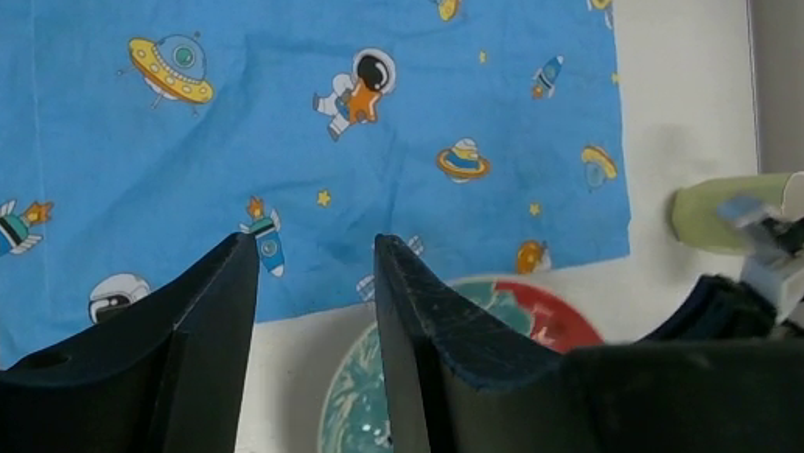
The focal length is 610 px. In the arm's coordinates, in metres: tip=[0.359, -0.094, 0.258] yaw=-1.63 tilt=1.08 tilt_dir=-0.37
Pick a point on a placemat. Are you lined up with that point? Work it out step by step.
Placemat: pixel (302, 31)
Spot straight below the gripper: (124, 248)
Offset right in the image ≈ 0.113 m
Offset up in the image ≈ 0.148 m
Image right, in the arm's axes = (cos(yaw), sin(yaw)) = (cos(-1.63), sin(-1.63)) = (-0.059, -0.998)
Image up, in the arm's axes = (-sin(yaw), cos(yaw)) = (0.998, -0.059)
Move = offset right × image right + offset up × image up = 0.113 × (-0.059, -0.998) + 0.148 × (0.998, -0.059) = (0.141, -0.122) m
Goal = tip + move = (0.359, -0.094) + (0.141, -0.122) = (0.500, -0.216) m
Length of the move = √(0.141² + (-0.122)²) = 0.186 m
Lined up (within 0.02 m)? 0.186 ≥ 0.02, so no
